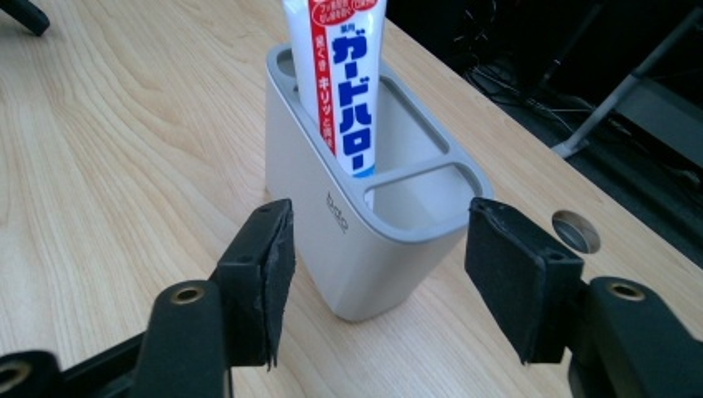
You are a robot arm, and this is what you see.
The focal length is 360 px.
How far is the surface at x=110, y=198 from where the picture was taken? 258 mm from the camera.
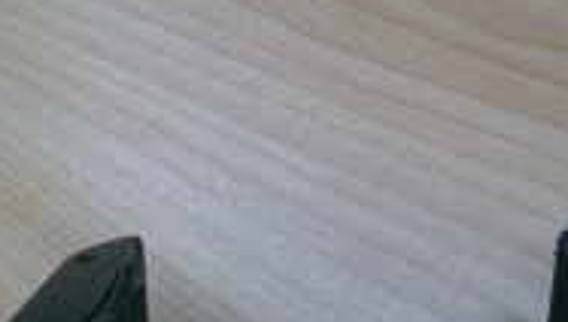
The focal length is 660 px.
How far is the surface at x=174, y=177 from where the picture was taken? 131 mm from the camera.
